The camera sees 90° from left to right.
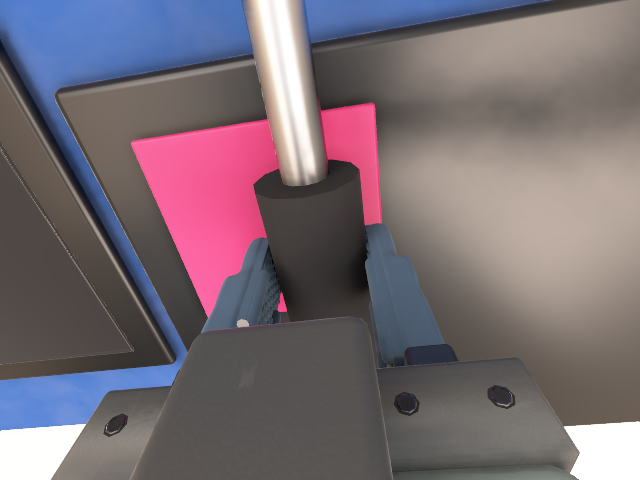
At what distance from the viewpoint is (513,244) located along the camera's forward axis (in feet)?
0.672

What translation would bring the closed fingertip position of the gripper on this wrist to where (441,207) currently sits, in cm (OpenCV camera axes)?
(7.2, -2.7, 3.4)

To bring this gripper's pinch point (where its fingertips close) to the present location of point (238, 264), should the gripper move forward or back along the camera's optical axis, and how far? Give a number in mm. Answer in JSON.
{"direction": "forward", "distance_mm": 50}

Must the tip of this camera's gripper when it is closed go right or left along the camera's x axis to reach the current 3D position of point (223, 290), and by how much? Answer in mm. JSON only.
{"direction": "left", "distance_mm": 37}

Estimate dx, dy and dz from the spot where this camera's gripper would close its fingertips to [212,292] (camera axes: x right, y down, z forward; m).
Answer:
(-0.075, 0.029, 0.063)

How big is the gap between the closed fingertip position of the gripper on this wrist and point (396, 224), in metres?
0.064

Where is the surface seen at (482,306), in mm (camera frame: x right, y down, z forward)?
(117, 48, 232)

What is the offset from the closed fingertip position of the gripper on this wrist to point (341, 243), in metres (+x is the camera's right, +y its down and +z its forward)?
(0.008, -0.006, -0.034)

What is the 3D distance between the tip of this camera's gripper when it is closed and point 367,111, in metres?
0.075

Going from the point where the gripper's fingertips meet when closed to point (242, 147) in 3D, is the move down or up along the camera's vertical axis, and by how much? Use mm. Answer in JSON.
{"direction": "up", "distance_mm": 56}

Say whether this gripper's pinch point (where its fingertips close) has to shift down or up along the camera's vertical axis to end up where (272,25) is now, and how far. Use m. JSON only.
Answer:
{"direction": "up", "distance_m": 0.072}

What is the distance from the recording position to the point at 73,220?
0.203 metres

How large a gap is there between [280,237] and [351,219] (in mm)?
28

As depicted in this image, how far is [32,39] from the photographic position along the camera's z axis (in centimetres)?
16.2

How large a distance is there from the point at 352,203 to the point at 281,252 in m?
0.034

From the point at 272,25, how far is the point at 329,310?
0.106 metres

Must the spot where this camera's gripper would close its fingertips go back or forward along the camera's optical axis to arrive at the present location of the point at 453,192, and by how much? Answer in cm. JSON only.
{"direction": "forward", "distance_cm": 2.9}

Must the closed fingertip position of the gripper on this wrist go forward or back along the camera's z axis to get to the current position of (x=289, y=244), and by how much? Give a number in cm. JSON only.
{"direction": "back", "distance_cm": 3.4}

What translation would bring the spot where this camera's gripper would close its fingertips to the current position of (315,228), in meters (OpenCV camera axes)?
(-0.002, -0.012, -0.040)

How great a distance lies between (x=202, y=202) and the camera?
18.6cm
